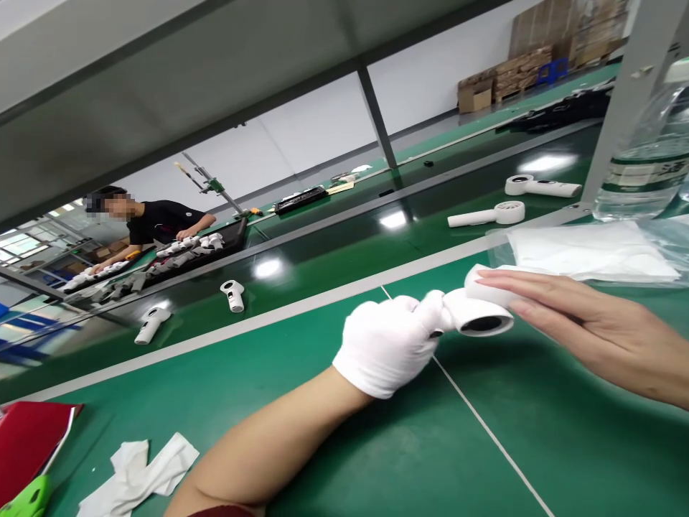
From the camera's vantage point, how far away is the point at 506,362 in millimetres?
253

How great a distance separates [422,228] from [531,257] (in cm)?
24.2

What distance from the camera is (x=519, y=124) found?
0.954 meters

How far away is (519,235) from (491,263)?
0.098 metres

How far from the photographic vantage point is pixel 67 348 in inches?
69.91

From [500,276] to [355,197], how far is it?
956 millimetres

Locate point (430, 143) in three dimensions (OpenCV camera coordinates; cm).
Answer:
(46.7, -83.7, 128.8)

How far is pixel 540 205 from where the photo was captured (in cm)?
49.2

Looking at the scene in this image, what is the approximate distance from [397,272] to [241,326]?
325 mm

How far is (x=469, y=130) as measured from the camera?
1.231 m

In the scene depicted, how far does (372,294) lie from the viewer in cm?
40.4

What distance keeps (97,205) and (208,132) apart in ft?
3.866

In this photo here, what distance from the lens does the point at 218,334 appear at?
40.7 cm

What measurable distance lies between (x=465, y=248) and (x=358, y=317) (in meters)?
0.310

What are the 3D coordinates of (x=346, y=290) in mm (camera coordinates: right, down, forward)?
(1, 80, 423)

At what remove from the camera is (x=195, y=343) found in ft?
1.330

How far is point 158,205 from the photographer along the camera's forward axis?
144.1cm

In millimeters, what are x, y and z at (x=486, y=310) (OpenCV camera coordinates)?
(115, 56, 196)
